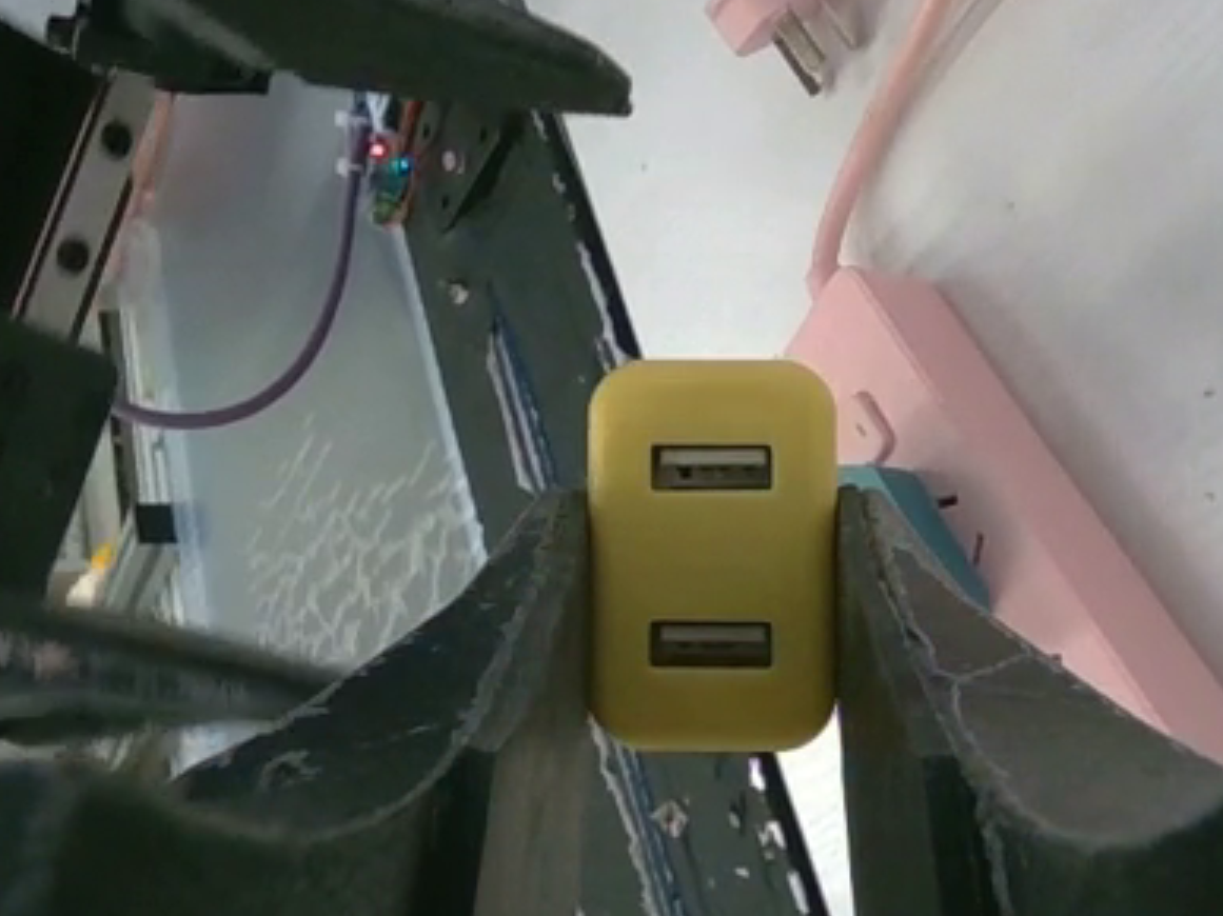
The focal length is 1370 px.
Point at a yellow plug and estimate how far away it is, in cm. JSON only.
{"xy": [712, 431], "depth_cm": 13.9}
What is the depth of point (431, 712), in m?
0.085
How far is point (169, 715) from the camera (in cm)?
16.0
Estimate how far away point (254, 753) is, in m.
0.079
